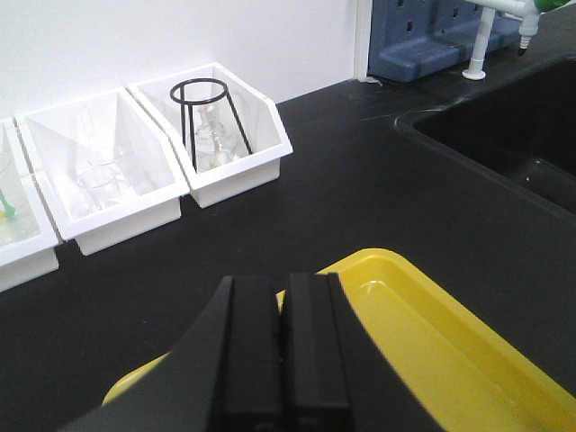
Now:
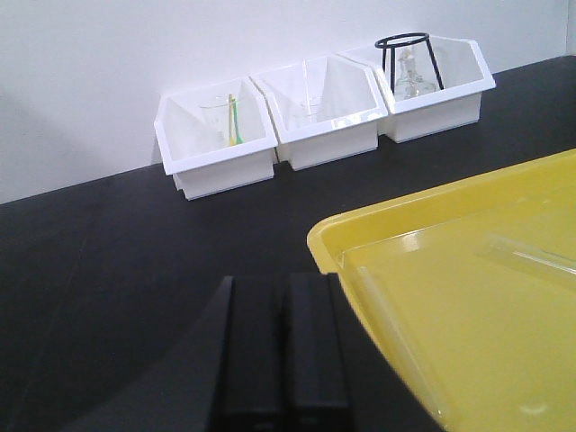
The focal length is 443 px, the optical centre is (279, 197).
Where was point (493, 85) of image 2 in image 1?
[291, 149]
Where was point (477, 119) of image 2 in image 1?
[277, 176]
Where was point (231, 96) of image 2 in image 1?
out of view
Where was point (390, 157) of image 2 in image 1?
[194, 230]
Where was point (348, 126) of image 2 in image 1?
[143, 209]
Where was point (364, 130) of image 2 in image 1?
[164, 207]
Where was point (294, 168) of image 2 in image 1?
[84, 253]
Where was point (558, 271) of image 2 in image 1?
hidden
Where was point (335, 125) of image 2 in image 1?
[127, 210]
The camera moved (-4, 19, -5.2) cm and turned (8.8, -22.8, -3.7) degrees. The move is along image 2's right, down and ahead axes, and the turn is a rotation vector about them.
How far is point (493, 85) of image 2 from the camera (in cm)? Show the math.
Same point in image 1: (291, 149)
Lens distortion: small
With the camera's turn undone = (291, 149) rotated by (-8.8, 22.8, 3.7) degrees = (480, 224)
Parallax in y = 224 − 85 = 139 px
Pixels from centre = 224 − 197 = 27 px
Depth = (focal length × move down − pixels from centre × move ahead) / parallax = (443 × 19 − 27 × (-5.2)) / 139 = (8417 − (-140.4)) / 139 = 8557.4 / 139 = 61.6 cm
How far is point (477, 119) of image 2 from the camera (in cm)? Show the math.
Same point in image 1: (277, 176)
Lens distortion: small
With the camera's turn undone = (277, 176) rotated by (-8.8, 22.8, 3.7) degrees = (463, 252)
Parallax in y = 252 − 119 = 133 px
Pixels from centre = 252 − 197 = 55 px
Depth = (focal length × move down − pixels from centre × move ahead) / parallax = (443 × 19 − 55 × (-5.2)) / 133 = (8417 − (-286)) / 133 = 8703 / 133 = 65.4 cm
